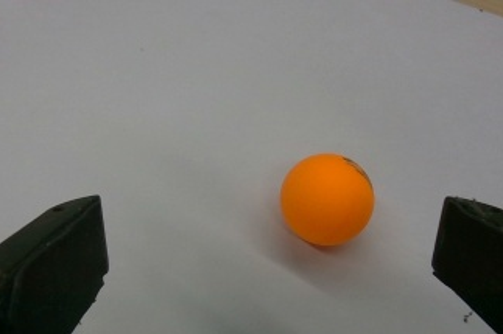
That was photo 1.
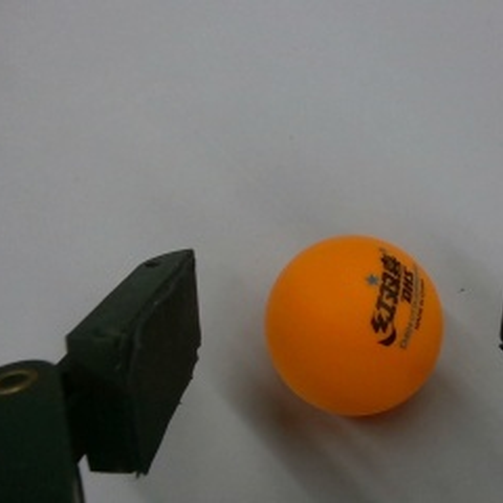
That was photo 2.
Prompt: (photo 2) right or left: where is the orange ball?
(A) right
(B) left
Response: (A) right

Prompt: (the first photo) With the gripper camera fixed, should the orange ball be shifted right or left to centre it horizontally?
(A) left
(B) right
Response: (A) left

